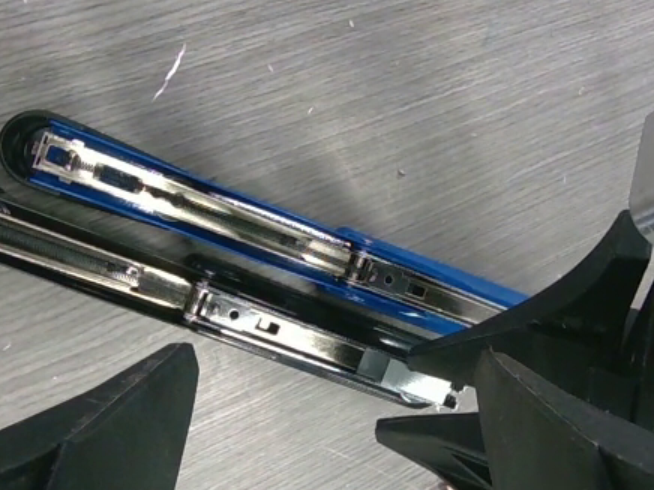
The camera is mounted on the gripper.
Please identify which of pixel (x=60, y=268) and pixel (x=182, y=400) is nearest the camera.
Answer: Pixel (x=182, y=400)
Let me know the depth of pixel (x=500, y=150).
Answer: 30.7 cm
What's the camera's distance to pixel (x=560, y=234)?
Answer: 33.1 cm
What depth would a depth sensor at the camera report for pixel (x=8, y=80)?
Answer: 22.2 cm
